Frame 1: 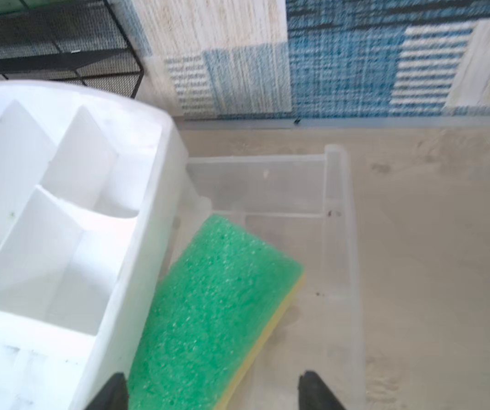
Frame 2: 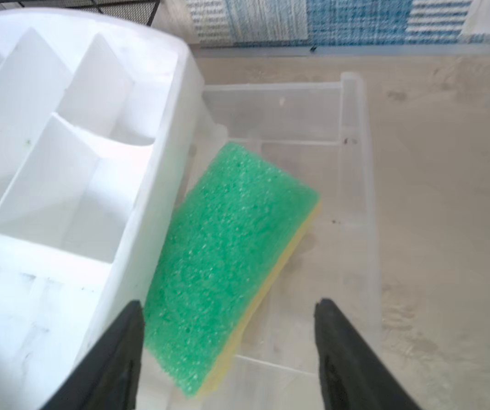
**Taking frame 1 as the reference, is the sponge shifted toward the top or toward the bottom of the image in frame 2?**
toward the top

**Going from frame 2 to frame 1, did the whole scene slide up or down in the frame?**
down

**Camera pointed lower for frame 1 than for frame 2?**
no

